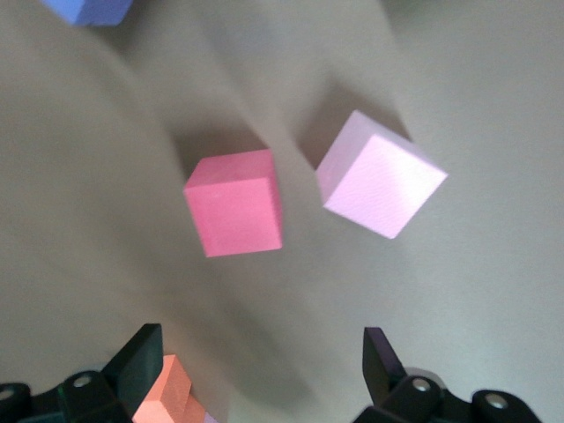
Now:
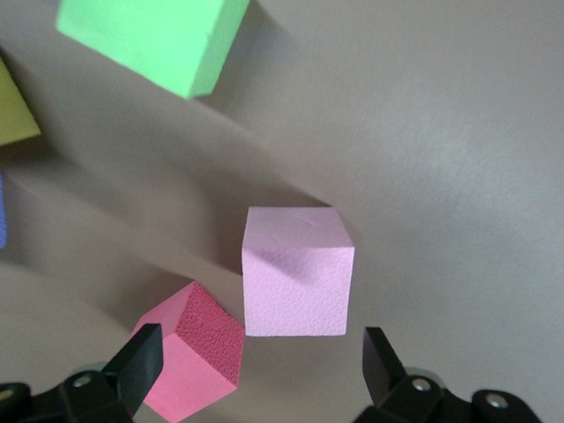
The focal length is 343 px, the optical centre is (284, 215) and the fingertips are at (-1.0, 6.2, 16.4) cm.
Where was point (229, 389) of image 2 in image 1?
[276, 246]
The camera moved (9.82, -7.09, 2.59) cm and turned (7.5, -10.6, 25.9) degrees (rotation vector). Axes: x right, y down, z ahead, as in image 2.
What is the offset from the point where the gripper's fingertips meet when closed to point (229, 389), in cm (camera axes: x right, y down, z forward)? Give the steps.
Same point in image 1: (276, 246)
Lens distortion: small
Without the rotation = (276, 246) rotated by (-7.5, 10.6, -25.9) degrees = (364, 277)
Parallax in x = 364 - 229 = 135 px
Pixels from centre = 364 - 284 = 80 px
Depth = (focal length * move right - pixels from centre * move ahead) / parallax = (343 * 9.82 - 80 * 2.59) / 135 = (3368.26 - 207.2) / 135 = 3161.06 / 135 = 23.4 cm
Right of the camera = (x - centre x) * depth / focal length = (229 - 284) * 23.4 / 343 = -3.8 cm
Down from the camera = (y - centre y) * depth / focal length = (389 - 215) * 23.4 / 343 = 11.9 cm
Offset = (right, down, depth) - fingertips = (-3.8, 11.9, 23.4) - (-1.0, 6.2, 16.4) = (-2.8, 5.7, 7.0) cm
If I closed now, would that point be between the fingertips? no
